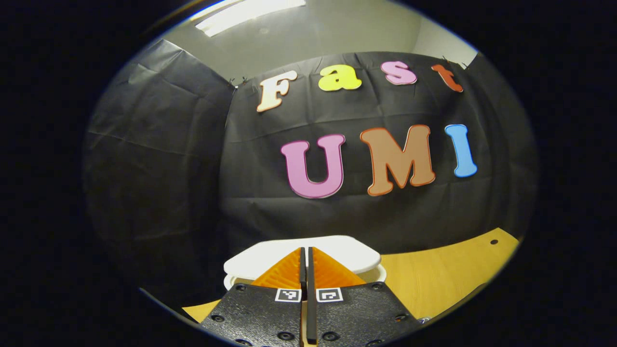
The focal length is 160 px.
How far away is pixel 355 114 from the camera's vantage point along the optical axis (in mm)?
620

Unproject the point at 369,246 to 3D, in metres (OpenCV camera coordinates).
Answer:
(0.282, 0.371, 0.594)

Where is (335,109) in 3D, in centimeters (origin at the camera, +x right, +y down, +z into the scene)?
(13.0, -35.6, 65.5)

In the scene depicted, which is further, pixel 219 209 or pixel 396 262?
pixel 219 209

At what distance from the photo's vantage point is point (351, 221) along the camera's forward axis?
0.63 m

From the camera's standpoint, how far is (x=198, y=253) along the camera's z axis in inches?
19.23

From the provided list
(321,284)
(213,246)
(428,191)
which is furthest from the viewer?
(213,246)

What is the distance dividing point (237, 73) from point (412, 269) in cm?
255.8

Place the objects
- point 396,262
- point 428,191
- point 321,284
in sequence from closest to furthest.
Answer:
point 321,284 → point 396,262 → point 428,191

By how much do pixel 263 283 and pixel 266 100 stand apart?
95.8 cm

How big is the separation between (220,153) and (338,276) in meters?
0.91

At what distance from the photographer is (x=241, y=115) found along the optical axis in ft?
2.73

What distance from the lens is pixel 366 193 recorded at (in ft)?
1.99

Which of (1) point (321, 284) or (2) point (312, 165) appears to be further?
(2) point (312, 165)

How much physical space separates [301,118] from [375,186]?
506 millimetres

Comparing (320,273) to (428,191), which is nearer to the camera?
(320,273)

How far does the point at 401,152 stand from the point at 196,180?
929mm

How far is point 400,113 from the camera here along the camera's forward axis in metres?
0.54

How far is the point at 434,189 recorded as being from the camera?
19.32 inches

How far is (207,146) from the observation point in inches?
26.39

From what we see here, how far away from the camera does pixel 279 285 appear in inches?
2.94

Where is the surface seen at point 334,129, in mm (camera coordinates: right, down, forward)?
(120, -233, 656)

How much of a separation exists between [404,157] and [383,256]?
1.600ft
